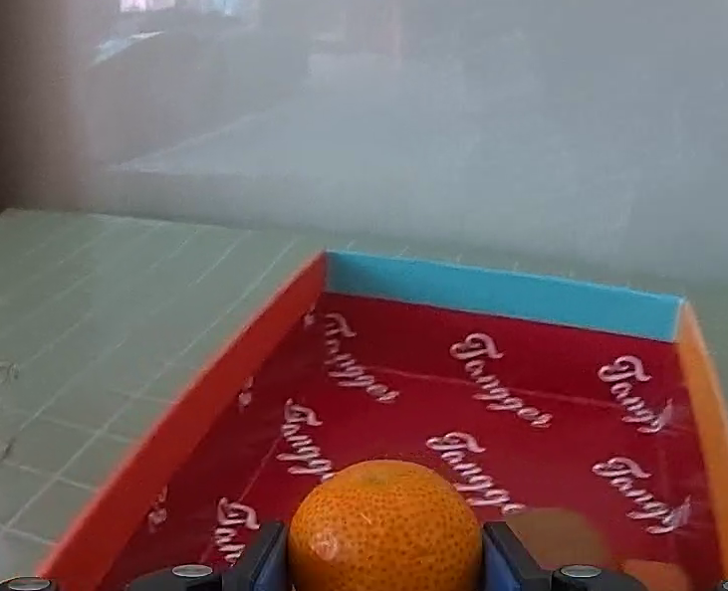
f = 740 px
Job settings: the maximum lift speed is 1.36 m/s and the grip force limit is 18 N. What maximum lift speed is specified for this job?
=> The specified maximum lift speed is 1.36 m/s.
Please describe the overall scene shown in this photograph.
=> A round orange citrus fruit is seen between the jaws of a gripper at the bottom of the view. Behind it is a shallow box with a dark red interior bearing repeated white script lettering, and with blue and orange-red sides. The box rests on a green surface marked with pale grid lines, with a blurry, greyish backdrop beyond.
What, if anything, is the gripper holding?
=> An orange citrus fruit.
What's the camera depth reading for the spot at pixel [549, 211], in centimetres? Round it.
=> It's 51cm away.
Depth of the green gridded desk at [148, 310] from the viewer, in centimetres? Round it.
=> The depth is 41cm.
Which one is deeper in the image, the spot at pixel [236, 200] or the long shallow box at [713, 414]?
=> My answer is the spot at pixel [236, 200].
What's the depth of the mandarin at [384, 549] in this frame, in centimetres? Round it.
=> The depth is 12cm.
